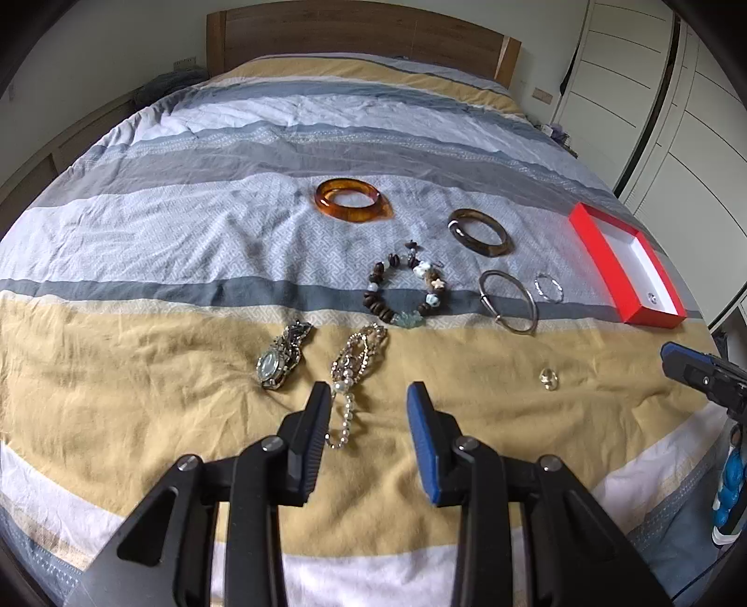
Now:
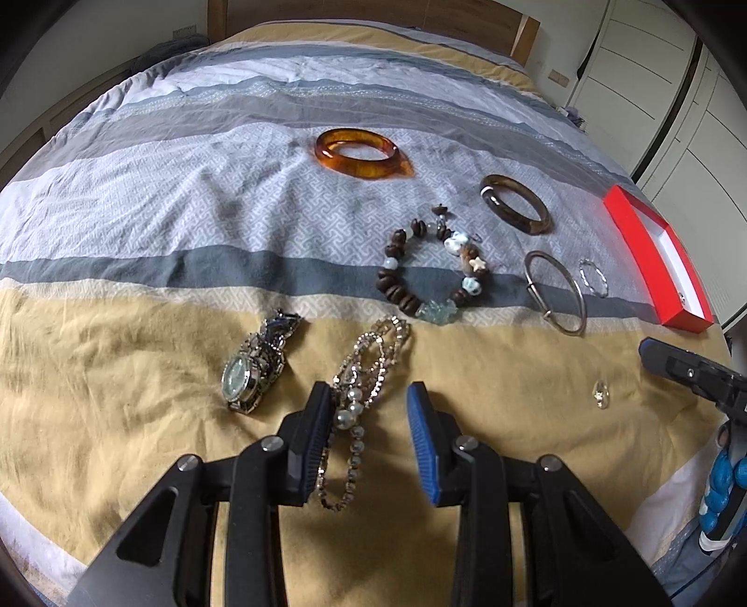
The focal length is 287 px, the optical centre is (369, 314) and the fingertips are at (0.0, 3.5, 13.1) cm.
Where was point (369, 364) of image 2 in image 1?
[357, 353]
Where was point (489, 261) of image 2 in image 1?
[448, 281]
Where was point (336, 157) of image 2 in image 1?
[332, 206]
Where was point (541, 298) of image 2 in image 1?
[492, 306]
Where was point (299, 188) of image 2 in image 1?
[305, 232]
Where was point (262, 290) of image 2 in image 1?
[284, 307]
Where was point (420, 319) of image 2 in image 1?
[394, 325]
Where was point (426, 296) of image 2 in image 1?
[398, 309]
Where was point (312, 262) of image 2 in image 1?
[317, 288]
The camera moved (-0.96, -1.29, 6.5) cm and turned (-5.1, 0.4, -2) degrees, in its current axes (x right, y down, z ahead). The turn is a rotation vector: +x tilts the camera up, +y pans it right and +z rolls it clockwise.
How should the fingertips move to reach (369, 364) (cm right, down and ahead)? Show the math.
Same point in image 1: (357, 353)
Lens distortion: small
With the camera's turn undone = (357, 353) rotated by (5.1, -0.4, 2) degrees = (354, 327)
Shift in y = 327 − 364 = -37 px
Pixels from centre = 327 − 314 = 13 px
Depth = (focal length × move down − pixels from centre × move ahead) ÷ shift = (287 × (-1.29) − 13 × 6.5) ÷ (-37) = (-370.23 − 84.5) ÷ (-37) = -454.73 ÷ (-37) = 12.3 cm
Right of the camera = (x − centre x) × depth ÷ focal length = (369 − 369) × 12.3 ÷ 287 = 0.0 cm
Down from the camera = (y − centre y) × depth ÷ focal length = (364 − 314) × 12.3 ÷ 287 = 2.1 cm
Offset = (right, down, depth) − fingertips = (0.0, 2.1, 12.3) − (0.0, 3.5, 13.1) = (0.0, -1.4, -0.8) cm
Between the fingers? maybe
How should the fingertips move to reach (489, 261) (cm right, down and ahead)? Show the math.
Same point in image 1: (448, 281)
Lens distortion: too large to triangulate
Depth by eye ≈ 17.3 cm
Right of the camera ≈ 7.8 cm
Down from the camera ≈ -3.4 cm
Offset = (right, down, depth) − fingertips = (7.8, -3.4, 17.3) − (0.0, 3.5, 13.1) = (7.8, -6.9, 4.2) cm
Between the fingers? no
